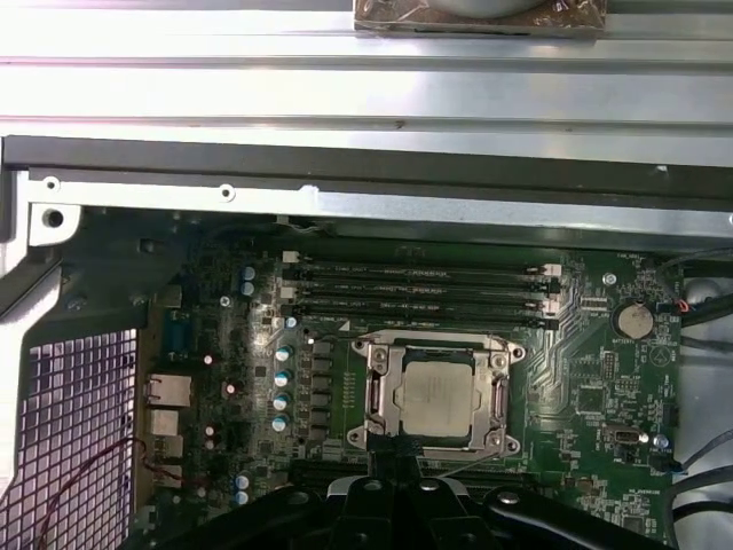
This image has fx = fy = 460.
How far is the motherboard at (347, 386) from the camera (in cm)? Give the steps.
True size ≈ 30.6 cm
Endpoints: (147, 388), (676, 385)
Size in pixels = √((676 - 147)² + (388 - 385)²) = 529 px
Distance = focal length · true size / size in pixels = 460 · 30.6 / 529 = 26.6 cm
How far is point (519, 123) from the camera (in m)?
0.294
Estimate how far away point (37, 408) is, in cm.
17.1
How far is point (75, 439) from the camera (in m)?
0.193
